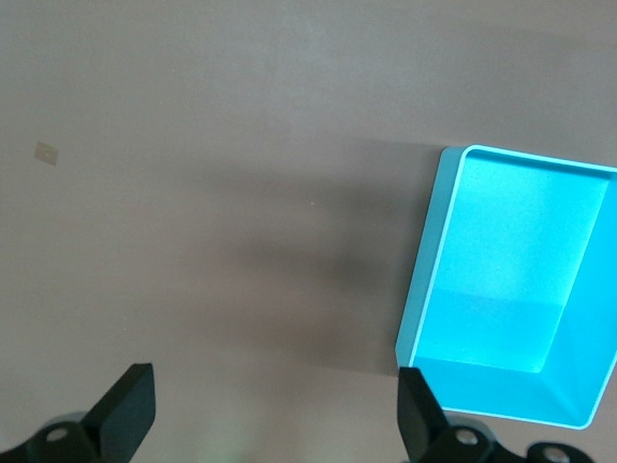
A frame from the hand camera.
<question>Checking: how far is point [443, 62] from my camera right now? Measure in cm.</question>
<answer>about 49.4 centimeters</answer>
<question>what's the real distance point [111, 336] to point [575, 281]
Measure in cm.</question>
<answer>about 66.1 centimeters</answer>
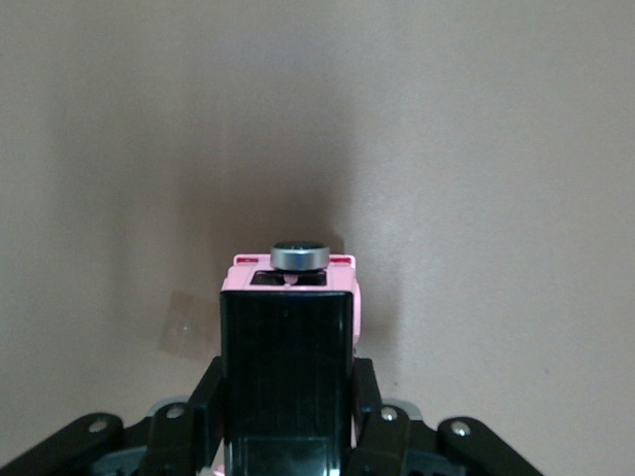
<question>Checking: how far is point [347, 25] from my camera right now? Measure in cm.</question>
<answer>about 16.7 centimeters</answer>
<question>what's the real distance point [25, 60] to point [100, 94]
Measure in cm.</question>
<answer>about 3.2 centimeters</answer>
